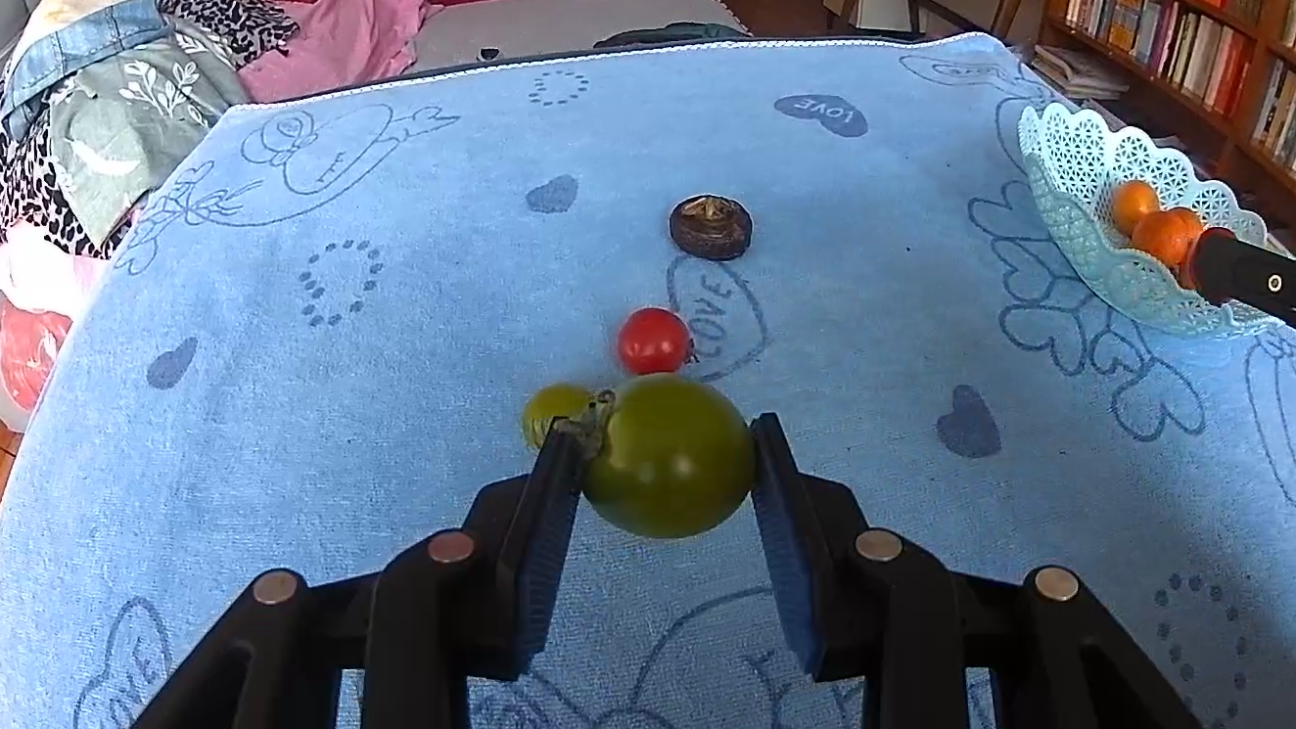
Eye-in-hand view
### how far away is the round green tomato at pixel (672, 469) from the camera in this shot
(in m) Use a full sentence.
The round green tomato at pixel (672, 469) is at a depth of 0.100 m.

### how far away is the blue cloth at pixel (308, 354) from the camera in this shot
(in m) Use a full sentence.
The blue cloth at pixel (308, 354) is at a depth of 0.248 m.

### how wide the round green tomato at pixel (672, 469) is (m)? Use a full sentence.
The round green tomato at pixel (672, 469) is approximately 0.028 m in width.

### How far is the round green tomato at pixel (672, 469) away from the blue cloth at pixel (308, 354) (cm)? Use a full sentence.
Measured in 3D, the distance from the round green tomato at pixel (672, 469) to the blue cloth at pixel (308, 354) is 22.5 cm.

